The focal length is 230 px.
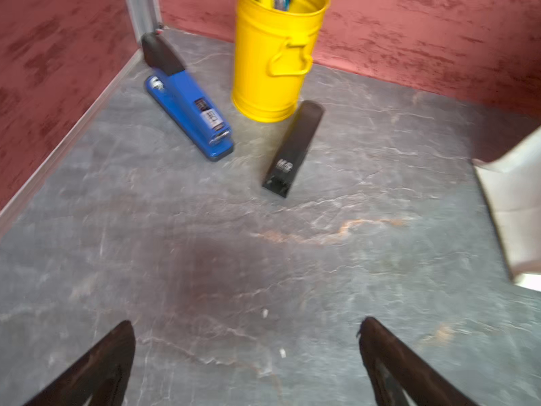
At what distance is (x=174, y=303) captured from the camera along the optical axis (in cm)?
17.9

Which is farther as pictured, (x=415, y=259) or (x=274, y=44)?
(x=415, y=259)

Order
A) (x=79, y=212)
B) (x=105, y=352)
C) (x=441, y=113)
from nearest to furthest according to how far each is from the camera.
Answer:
(x=105, y=352)
(x=79, y=212)
(x=441, y=113)

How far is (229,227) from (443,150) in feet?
1.016

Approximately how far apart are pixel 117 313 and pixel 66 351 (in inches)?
1.41

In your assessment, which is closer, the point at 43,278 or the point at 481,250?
the point at 43,278

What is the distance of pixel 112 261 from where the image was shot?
0.602ft

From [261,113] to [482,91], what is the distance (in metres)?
0.396

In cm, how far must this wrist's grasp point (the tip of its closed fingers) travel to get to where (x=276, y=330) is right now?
10.4

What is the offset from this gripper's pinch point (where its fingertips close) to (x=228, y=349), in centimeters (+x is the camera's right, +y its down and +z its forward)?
(-2.3, 5.5, 7.8)

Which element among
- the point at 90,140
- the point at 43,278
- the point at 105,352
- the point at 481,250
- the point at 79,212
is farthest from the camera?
the point at 481,250

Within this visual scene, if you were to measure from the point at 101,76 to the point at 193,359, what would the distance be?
0.381 meters

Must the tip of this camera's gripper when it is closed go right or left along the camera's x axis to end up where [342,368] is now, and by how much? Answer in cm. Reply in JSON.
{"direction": "right", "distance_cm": 6.4}

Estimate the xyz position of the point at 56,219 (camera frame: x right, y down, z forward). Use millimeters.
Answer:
(-196, 14, 189)

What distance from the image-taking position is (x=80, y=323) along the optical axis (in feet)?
0.518

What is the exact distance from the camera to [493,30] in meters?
0.351

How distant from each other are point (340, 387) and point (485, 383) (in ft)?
0.401

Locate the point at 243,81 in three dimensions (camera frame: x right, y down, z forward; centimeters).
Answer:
(-3.2, -13.2, 26.1)

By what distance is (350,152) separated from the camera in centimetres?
30.0

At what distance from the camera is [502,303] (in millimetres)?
240

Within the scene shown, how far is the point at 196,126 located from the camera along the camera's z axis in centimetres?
23.8

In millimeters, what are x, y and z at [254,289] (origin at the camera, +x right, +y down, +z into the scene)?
(-15, 70, 198)

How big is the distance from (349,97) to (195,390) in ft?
1.239

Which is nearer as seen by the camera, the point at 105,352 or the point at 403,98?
the point at 105,352

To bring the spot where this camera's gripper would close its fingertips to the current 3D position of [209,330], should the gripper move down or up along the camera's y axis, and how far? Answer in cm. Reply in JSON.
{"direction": "down", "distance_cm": 4.4}

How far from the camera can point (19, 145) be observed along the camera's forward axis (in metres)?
0.226

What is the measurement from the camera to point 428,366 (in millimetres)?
73
